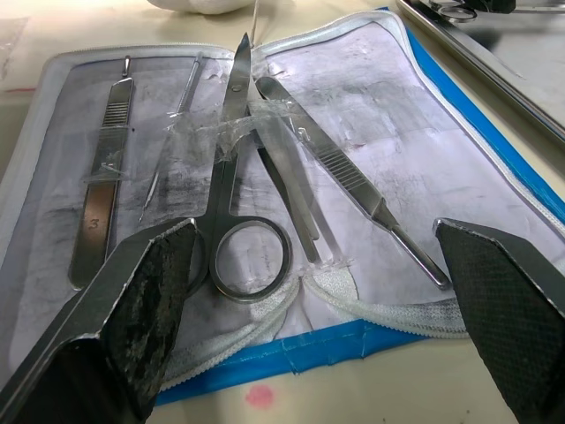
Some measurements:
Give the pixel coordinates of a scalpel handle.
(101, 211)
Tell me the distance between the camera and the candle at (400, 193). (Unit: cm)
I can't tell, because I don't see any candle.
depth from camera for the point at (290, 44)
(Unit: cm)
19.0 centimetres, roughly.
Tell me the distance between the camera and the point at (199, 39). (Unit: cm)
The point at (199, 39) sits about 19.6 centimetres away.
